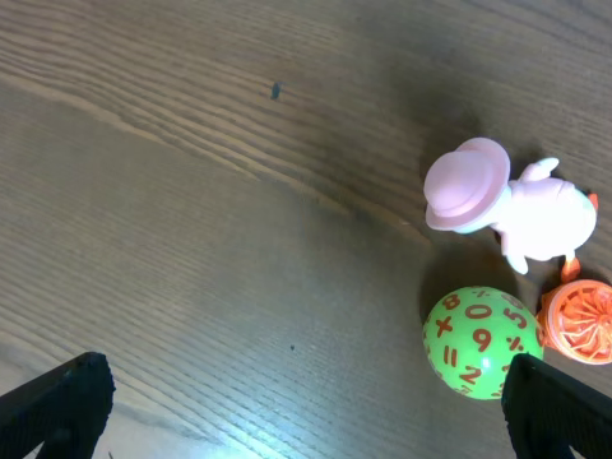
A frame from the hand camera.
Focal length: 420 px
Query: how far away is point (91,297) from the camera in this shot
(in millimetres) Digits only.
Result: 305
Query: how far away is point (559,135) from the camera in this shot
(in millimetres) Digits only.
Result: 311
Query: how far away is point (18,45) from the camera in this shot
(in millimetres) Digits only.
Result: 351
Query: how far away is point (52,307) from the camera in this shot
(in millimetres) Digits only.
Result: 305
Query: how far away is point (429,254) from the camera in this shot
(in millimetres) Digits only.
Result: 299
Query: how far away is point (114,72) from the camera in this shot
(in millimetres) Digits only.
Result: 341
